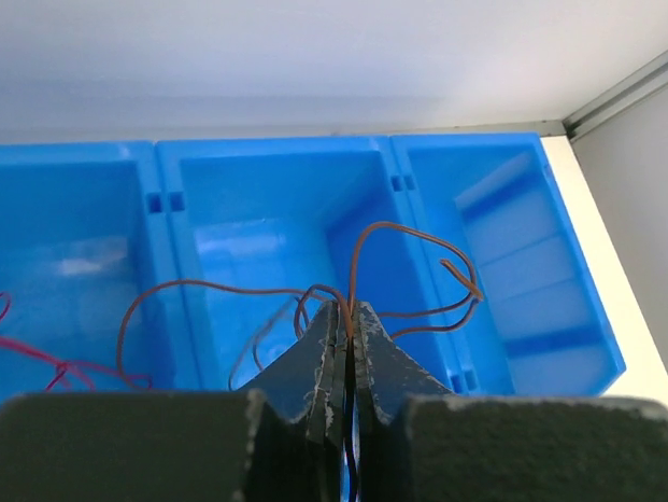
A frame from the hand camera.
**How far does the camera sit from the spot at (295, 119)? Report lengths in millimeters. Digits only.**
427

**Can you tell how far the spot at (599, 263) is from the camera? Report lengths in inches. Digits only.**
21.8

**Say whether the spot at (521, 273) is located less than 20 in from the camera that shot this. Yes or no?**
yes

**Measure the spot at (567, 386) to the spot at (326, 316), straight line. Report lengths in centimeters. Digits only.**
34.0

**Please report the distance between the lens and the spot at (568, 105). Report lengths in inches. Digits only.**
23.1

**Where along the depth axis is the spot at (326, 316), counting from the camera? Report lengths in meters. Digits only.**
0.125

